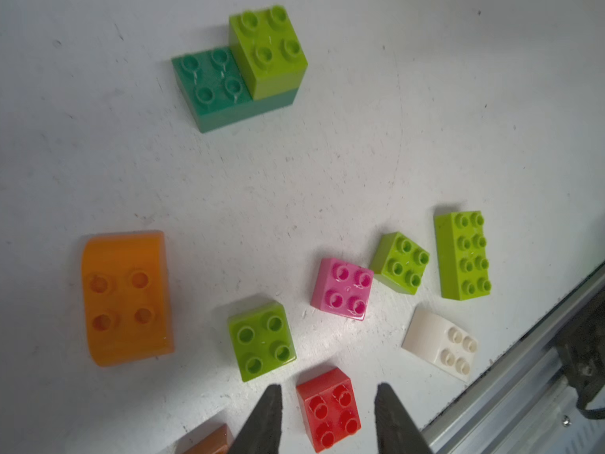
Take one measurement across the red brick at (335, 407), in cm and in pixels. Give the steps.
Real size: about 3.4 cm
Edges: (303, 416), (356, 402)
Apparent size = sqrt((356 - 303)^2 + (416 - 402)^2) = 55 px
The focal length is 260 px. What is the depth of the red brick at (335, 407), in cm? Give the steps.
Distance = focal length * real size / apparent size = 260 * 3.4 / 55 = 16.1 cm
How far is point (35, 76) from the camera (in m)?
0.14
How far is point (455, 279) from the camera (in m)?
0.21
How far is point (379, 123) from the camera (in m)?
0.21
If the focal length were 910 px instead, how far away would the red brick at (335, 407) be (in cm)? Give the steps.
Distance = focal length * real size / apparent size = 910 * 3.4 / 55 = 56.3 cm
